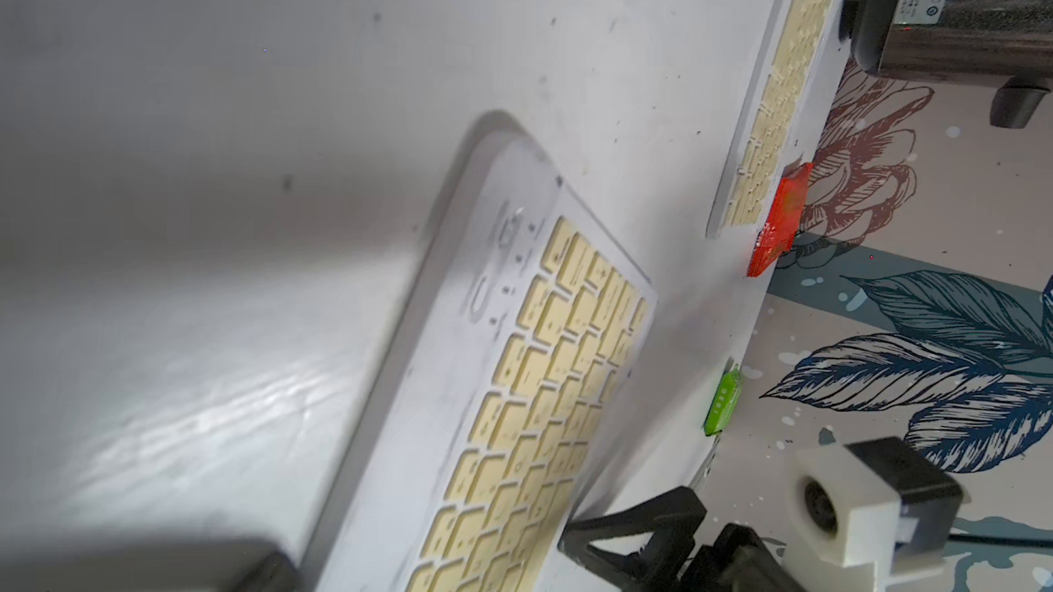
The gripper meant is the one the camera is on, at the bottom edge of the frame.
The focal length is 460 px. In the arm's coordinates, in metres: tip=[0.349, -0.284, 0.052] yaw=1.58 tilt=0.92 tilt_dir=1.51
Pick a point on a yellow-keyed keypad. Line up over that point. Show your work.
Yellow-keyed keypad: at (562, 362)
Going straight down, the gripper lands at: (400, 483)
Gap right in the image ≈ 0.072 m
Gap up in the image ≈ -0.006 m (measured in the arm's xy plane; from this camera angle, the point appears above the landing spot)
Image right, in the arm's axes = (cos(yaw), sin(yaw)) = (cos(1.58), sin(1.58)) = (-0.009, 1.000)
Image up, in the arm's axes = (-sin(yaw), cos(yaw)) = (-1.000, -0.009)
Move = gap right × image right + gap up × image up = 0.072 × (-0.009, 1.000) + (-0.006) × (-1.000, -0.009) = (0.005, 0.072) m
New position = tip + move = (0.349, -0.284) + (0.005, 0.072) = (0.354, -0.212) m
Length of the move = √(0.005² + 0.072²) = 0.072 m
Already lined up (within 0.02 m)? 0.072 ≥ 0.02, so no
